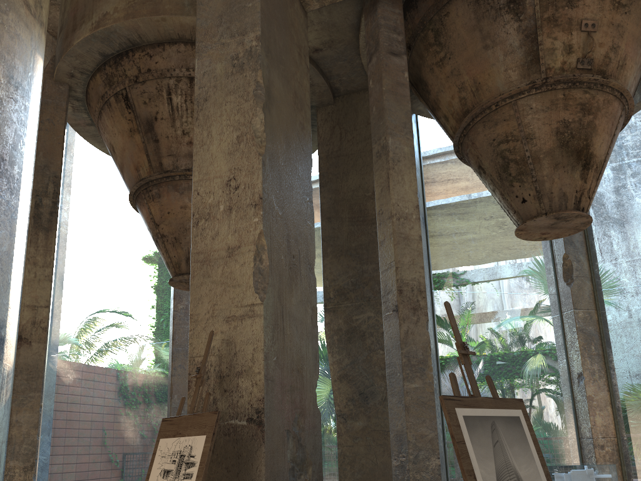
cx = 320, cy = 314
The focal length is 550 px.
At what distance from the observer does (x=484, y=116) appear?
6.13m

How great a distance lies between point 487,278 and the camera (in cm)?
4369

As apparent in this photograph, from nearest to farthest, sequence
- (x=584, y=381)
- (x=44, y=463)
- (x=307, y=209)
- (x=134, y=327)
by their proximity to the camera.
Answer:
1. (x=307, y=209)
2. (x=584, y=381)
3. (x=134, y=327)
4. (x=44, y=463)

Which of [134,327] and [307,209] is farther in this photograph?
[134,327]

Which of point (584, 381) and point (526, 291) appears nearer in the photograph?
point (584, 381)

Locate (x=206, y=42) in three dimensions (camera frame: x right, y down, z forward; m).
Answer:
(-0.97, -2.32, 4.69)

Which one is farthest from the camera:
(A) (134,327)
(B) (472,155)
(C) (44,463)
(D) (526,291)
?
(D) (526,291)

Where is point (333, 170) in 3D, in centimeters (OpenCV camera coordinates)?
(19, -212, 806)

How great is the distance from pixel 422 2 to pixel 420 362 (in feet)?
13.6

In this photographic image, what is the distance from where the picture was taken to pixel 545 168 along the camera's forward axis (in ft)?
19.3

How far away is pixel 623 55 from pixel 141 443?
32.9 metres

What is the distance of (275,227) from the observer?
4.31 m

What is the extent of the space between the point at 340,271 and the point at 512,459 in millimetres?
5051

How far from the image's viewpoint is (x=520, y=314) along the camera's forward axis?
156 feet

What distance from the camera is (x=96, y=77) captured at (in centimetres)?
744

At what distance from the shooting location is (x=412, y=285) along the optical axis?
17.0 feet

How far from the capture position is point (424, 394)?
4936 mm

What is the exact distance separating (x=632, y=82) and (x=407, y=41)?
2577 millimetres

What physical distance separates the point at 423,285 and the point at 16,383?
16.1 ft

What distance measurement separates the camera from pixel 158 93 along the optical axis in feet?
23.2

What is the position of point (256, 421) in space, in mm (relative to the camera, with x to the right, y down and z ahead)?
(-436, 732, 3772)

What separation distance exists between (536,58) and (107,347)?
34943 millimetres

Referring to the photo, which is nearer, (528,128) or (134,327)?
(528,128)
